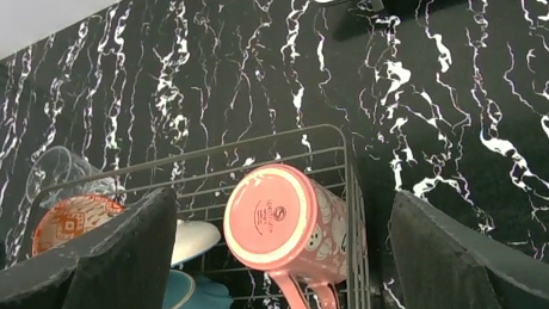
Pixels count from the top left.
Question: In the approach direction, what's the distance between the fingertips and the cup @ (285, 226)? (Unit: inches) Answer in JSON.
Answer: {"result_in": 4.0}

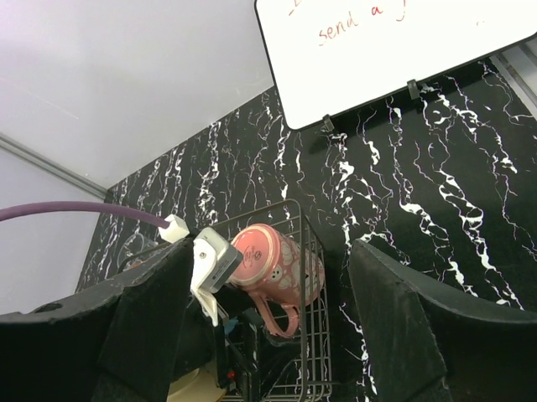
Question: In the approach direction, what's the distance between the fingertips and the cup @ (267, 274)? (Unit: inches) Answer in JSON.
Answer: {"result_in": 4.0}

